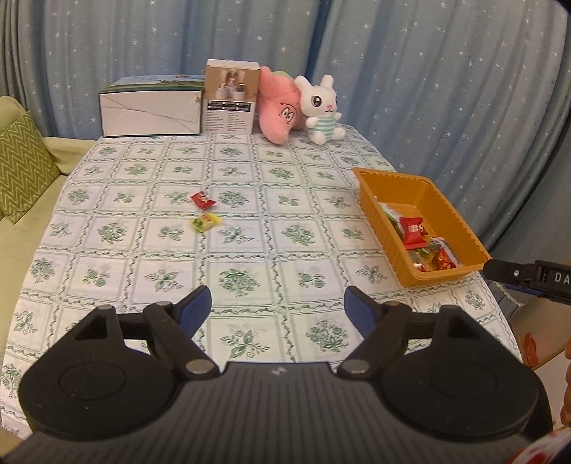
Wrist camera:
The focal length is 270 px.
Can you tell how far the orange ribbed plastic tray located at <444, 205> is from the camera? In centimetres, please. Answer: 48.4
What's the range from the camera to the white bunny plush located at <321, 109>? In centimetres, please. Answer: 63.6
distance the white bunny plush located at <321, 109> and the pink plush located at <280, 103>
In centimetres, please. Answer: 10.8
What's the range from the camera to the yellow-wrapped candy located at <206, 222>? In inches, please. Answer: 15.8
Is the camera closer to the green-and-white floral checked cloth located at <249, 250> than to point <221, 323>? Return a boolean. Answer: False
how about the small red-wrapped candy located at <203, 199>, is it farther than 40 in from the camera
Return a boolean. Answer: False
